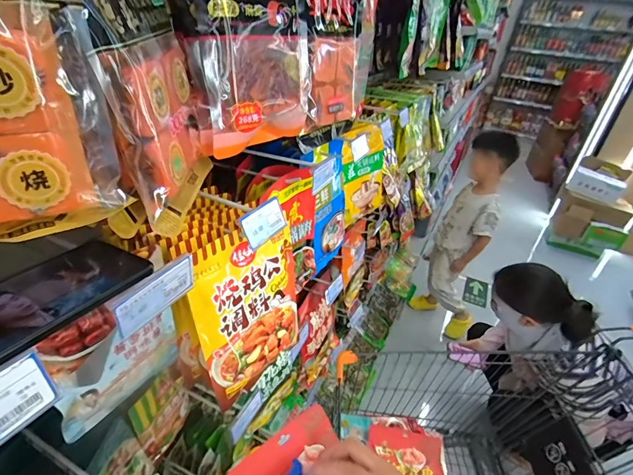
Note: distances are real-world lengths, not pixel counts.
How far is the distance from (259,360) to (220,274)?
0.164m

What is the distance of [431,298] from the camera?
2.284 metres

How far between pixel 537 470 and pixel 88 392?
1.052 metres

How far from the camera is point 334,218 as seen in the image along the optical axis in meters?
0.843

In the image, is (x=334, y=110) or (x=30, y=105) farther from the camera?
(x=334, y=110)

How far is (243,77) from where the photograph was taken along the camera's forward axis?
0.403 m

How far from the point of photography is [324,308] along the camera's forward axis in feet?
3.250

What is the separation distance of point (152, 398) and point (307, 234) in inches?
17.20

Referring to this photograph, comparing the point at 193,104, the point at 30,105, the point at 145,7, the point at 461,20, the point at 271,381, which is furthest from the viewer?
the point at 461,20

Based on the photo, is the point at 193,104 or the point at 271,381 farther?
the point at 271,381

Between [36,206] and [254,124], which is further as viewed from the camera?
[254,124]

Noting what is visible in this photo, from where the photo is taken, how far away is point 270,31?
411mm

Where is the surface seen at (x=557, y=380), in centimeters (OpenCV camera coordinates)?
(79.2, 47.2, 115.9)

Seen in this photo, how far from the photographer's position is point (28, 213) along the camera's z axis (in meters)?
0.244

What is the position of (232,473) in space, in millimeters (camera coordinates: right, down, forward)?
(-81, 228, 340)

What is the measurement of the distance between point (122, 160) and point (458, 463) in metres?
1.168

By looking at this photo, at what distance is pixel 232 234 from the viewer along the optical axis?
1.507 ft

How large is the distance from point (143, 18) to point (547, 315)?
1.299 metres

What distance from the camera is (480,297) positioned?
8.164 ft

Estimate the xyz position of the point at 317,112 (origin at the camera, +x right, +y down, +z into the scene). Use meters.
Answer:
(0.002, -0.201, 0.563)

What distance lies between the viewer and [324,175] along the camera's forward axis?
0.569 meters

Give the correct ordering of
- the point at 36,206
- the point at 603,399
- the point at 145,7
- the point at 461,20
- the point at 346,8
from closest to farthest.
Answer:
the point at 36,206 < the point at 145,7 < the point at 346,8 < the point at 603,399 < the point at 461,20

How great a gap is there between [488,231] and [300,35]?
151.6 centimetres
